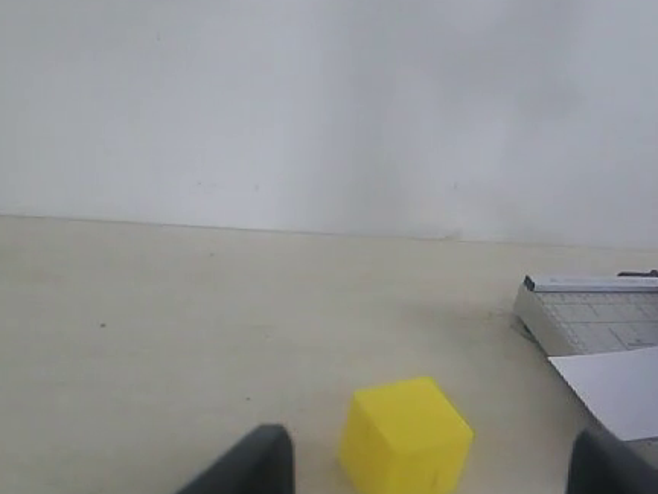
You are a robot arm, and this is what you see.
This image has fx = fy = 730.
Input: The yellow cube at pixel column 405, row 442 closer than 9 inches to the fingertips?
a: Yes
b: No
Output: b
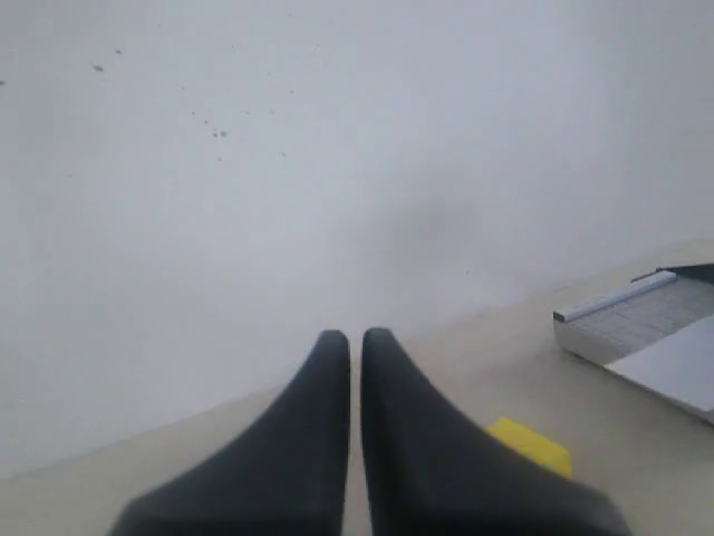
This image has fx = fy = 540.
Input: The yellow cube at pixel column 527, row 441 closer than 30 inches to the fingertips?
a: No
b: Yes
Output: b
